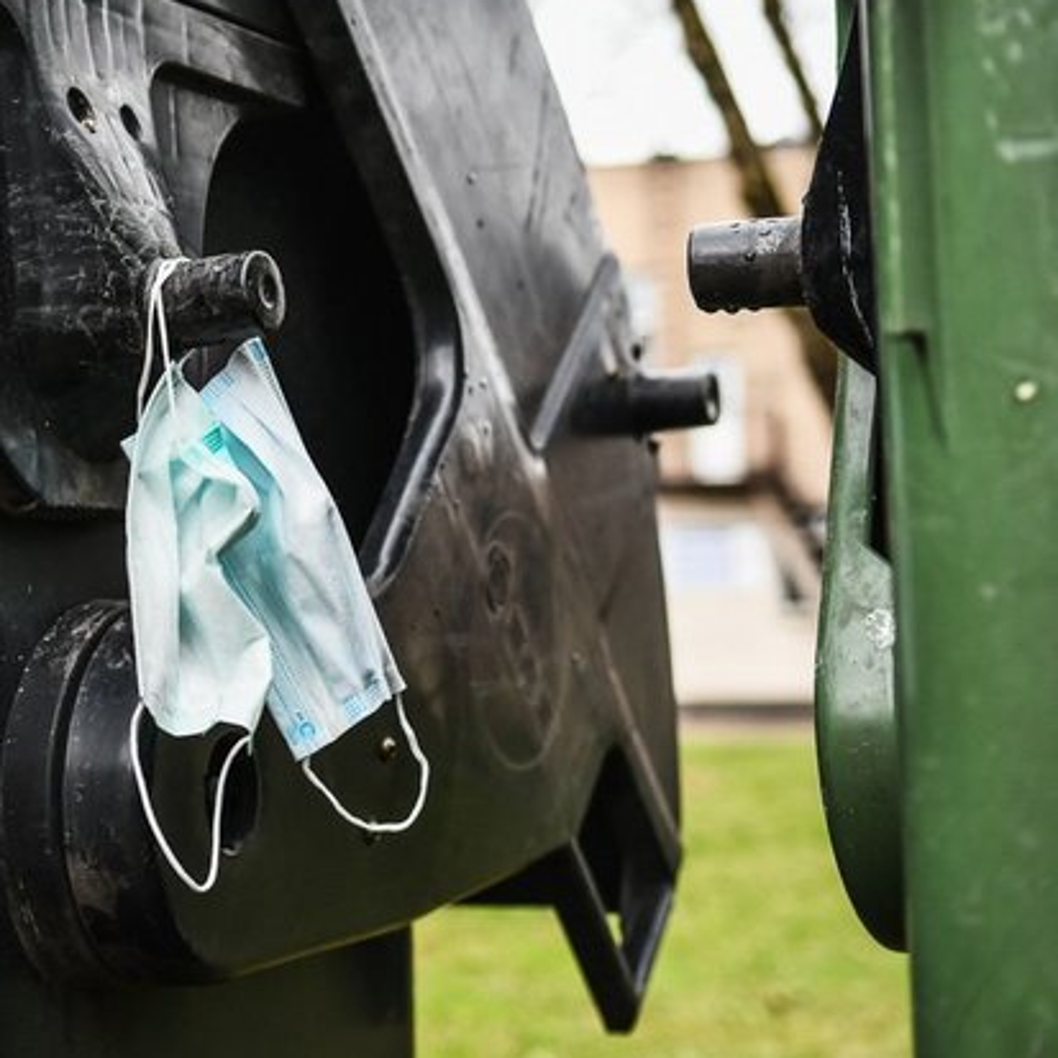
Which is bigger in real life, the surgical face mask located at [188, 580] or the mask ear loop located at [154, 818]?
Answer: the surgical face mask
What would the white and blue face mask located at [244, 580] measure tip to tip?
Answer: 0.27 m
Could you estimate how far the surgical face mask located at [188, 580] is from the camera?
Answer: 1.51 m
